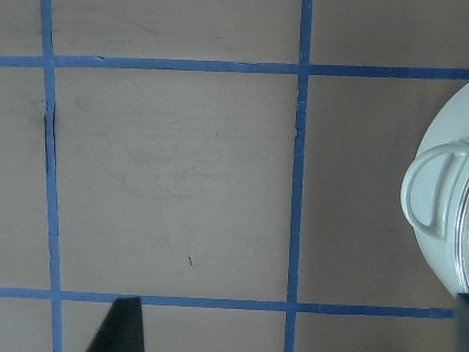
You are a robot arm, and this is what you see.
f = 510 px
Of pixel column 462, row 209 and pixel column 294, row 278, pixel column 462, row 209 is higher.
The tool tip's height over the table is 32.5 centimetres.
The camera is 47.4 centimetres above the table.
